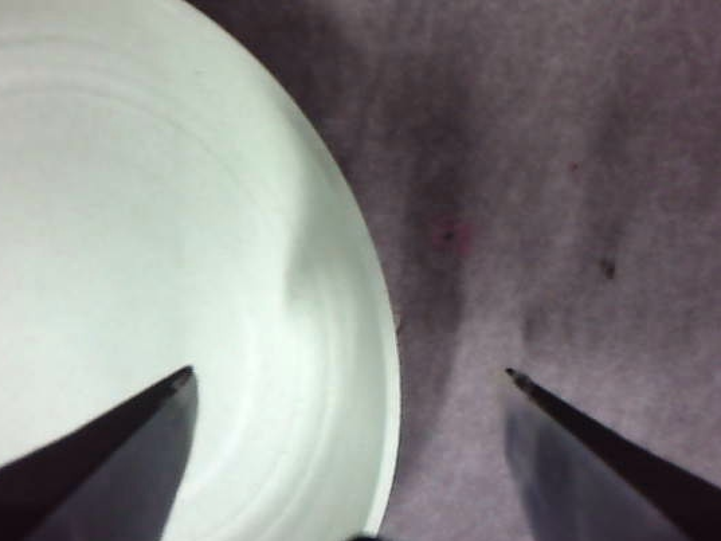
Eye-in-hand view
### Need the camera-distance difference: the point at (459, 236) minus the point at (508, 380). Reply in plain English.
Seen from the camera, the point at (459, 236) lies further off than the point at (508, 380) by about 0.9in.

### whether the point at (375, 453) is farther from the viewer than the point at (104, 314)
No

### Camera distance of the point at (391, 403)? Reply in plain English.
The image puts the point at (391, 403) at a depth of 5.6in.

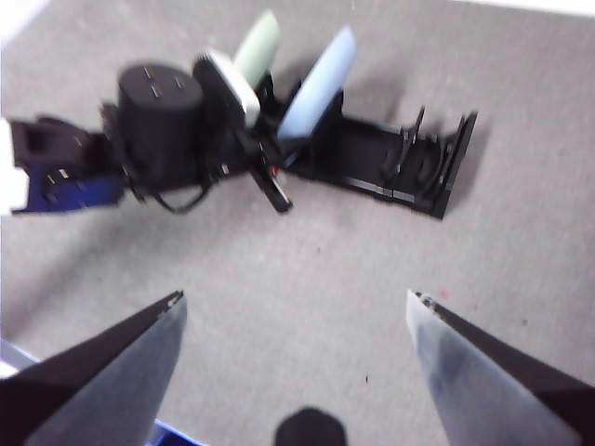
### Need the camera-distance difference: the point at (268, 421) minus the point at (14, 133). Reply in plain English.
Seen from the camera, the point at (268, 421) lies further off than the point at (14, 133) by about 5.2in.

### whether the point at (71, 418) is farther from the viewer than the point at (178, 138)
No

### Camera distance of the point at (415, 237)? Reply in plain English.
The image puts the point at (415, 237) at a depth of 21.1in.

